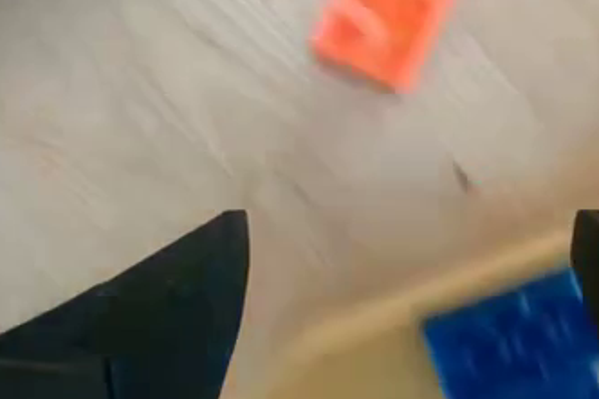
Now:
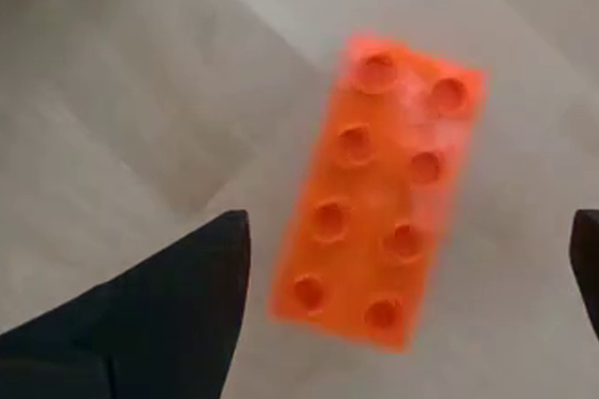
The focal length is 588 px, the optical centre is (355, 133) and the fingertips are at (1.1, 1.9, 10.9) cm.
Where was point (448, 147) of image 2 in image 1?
out of view
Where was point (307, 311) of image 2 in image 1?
[345, 49]
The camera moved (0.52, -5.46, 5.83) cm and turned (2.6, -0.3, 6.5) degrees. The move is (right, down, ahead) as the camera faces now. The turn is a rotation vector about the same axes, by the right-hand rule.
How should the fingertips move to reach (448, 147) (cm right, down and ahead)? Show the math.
In image 1: out of view, so can't triangulate
Depth by eye: about 12.7 cm
Right of the camera = (x - centre x) * depth / focal length = (448 - 355) * 12.7 / 588 = 2.0 cm
Down from the camera = (y - centre y) * depth / focal length = (147 - 133) * 12.7 / 588 = 0.3 cm
Offset = (right, down, depth) - fingertips = (2.0, 0.3, 12.7) - (1.1, 1.9, 10.9) = (0.9, -1.6, 1.8) cm
Would the fingertips close on that exact spot? no
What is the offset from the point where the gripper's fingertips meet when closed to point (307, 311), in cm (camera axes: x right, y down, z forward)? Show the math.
In image 1: (345, 49)
Lens distortion: small
Without the rotation = (345, 49) rotated by (-2.6, 0.3, -6.5) degrees = (340, 78)
Shift in y = 78 - 311 = -233 px
Pixels from centre = 78 - 133 = -55 px
Depth = (focal length * move down - pixels from centre * move ahead) / shift = (588 * (-5.46) - (-55) * 5.83) / (-233) = (-3210.48 - (-320.65)) / (-233) = -2889.83 / (-233) = 12.4 cm
Right of the camera = (x - centre x) * depth / focal length = (307 - 355) * 12.4 / 588 = -1.0 cm
Down from the camera = (y - centre y) * depth / focal length = (311 - 133) * 12.4 / 588 = 3.8 cm
Offset = (right, down, depth) - fingertips = (-1.0, 3.8, 12.4) - (1.1, 1.9, 10.9) = (-2.1, 1.9, 1.5) cm
Would the fingertips close on that exact spot? no
